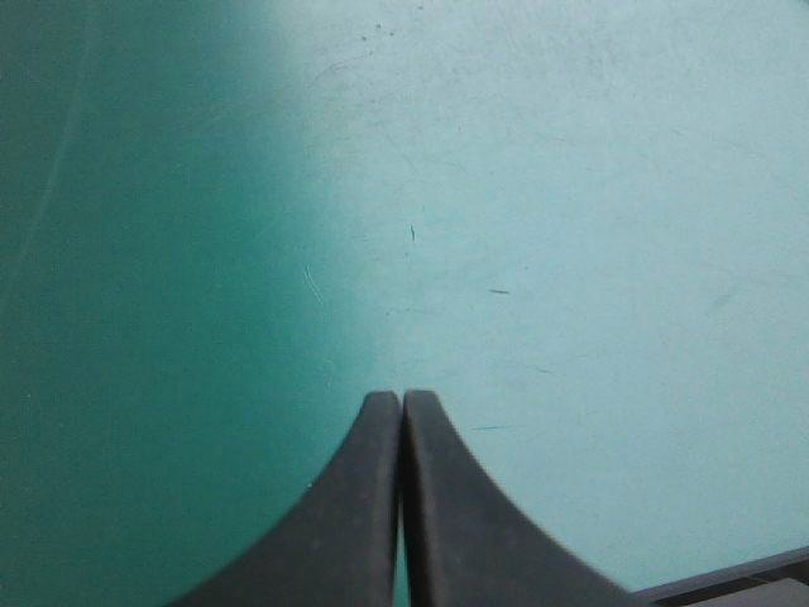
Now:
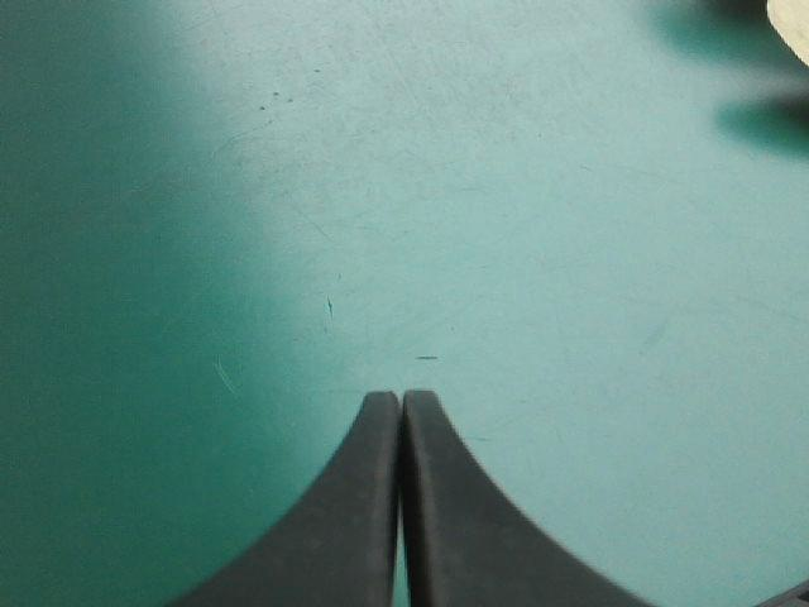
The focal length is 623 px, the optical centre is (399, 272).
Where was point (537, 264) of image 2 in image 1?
[616, 219]
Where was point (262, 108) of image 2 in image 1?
[363, 38]
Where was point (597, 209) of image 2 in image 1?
[682, 173]
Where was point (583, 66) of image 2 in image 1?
[687, 30]
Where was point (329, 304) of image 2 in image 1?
[412, 231]
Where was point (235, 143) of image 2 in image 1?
[336, 70]
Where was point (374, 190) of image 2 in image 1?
[465, 130]
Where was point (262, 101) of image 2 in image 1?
[364, 32]
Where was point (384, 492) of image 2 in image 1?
on the gripper
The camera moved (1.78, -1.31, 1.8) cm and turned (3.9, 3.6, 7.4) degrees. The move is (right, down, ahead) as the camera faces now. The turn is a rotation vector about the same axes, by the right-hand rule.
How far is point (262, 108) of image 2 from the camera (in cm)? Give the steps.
In image 1: (363, 38)
Lens distortion: small
Corrected for the turn = (363, 38) rotated by (-3.9, -3.6, -7.4) degrees = (298, 93)
Disparity in x = 298 - 262 = 36 px
Pixels from centre = 298 - 399 = -101 px
Depth = (focal length · move right - pixels from centre · move ahead) / disparity = (623 · 1.78 - (-101) · 1.8) / 36 = (1108.94 - (-181.8)) / 36 = 1290.74 / 36 = 35.9 cm
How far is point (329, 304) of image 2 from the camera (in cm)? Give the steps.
In image 1: (412, 231)
Lens distortion: small
Corrected for the turn = (412, 231) rotated by (-3.9, -3.6, -7.4) degrees = (370, 275)
Disparity in x = 370 - 329 = 41 px
Pixels from centre = 370 - 399 = -29 px
Depth = (focal length · move right - pixels from centre · move ahead) / disparity = (623 · 1.78 - (-29) · 1.8) / 41 = (1108.94 - (-52.2)) / 41 = 1161.14 / 41 = 28.3 cm
